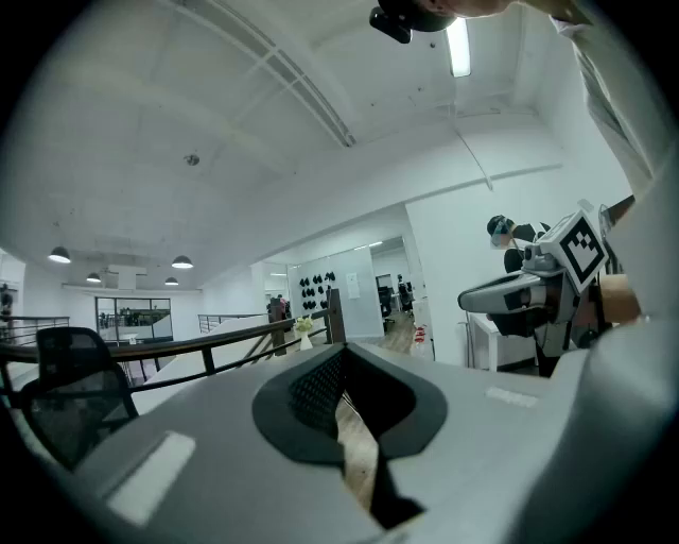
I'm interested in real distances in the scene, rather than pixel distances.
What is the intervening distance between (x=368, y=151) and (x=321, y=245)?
9.831 feet

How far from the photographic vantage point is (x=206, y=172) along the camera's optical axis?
210.2cm

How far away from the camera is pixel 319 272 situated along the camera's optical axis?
15.325ft

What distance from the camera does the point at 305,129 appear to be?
6.217 feet

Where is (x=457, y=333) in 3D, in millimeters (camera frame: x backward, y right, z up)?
(-1462, 1283, -715)

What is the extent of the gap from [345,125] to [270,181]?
1.893m

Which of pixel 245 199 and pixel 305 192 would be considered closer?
pixel 305 192

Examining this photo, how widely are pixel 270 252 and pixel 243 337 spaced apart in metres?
2.133

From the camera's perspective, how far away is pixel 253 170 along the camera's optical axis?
248.3cm

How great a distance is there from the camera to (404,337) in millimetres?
3342

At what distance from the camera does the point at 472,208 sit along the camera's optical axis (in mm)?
1398

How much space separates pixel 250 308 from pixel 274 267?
137.6 cm

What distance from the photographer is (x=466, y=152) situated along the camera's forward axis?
4.414 feet

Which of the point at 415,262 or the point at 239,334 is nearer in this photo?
the point at 239,334

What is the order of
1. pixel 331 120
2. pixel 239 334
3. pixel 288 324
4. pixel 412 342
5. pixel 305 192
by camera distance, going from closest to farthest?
pixel 239 334, pixel 288 324, pixel 331 120, pixel 305 192, pixel 412 342

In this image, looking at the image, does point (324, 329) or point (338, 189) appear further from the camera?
point (338, 189)

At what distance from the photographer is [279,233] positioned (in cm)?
273.4

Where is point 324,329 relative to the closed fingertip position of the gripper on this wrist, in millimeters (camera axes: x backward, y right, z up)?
(-1798, -222, -714)

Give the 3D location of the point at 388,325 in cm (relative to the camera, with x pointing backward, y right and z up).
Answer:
(-464.6, 146.2, -176.5)

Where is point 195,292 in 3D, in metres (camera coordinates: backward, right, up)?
(-4.838, -5.576, -0.936)

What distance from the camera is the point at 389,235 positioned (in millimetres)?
3735

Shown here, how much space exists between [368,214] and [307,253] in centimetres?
319.9

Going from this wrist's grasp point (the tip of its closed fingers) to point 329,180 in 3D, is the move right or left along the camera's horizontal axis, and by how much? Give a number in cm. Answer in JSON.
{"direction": "left", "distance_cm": 18.9}

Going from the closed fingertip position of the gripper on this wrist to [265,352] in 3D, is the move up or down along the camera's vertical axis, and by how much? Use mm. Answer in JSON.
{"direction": "down", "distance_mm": 646}

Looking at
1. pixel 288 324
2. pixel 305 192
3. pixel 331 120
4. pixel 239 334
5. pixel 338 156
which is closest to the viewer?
pixel 239 334

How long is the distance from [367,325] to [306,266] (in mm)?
2556

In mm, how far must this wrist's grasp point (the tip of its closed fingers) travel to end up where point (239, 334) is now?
1241
